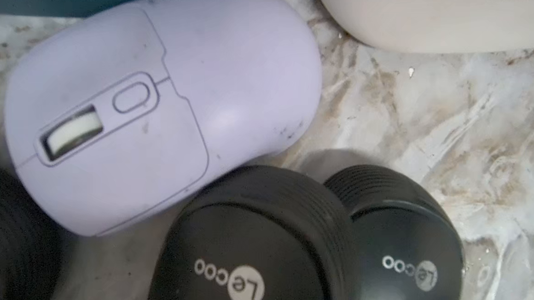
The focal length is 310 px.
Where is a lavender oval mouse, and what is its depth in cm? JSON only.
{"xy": [174, 88], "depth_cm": 8.3}
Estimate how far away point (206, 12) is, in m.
0.087
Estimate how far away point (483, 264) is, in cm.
14.0
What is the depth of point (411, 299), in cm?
9.8
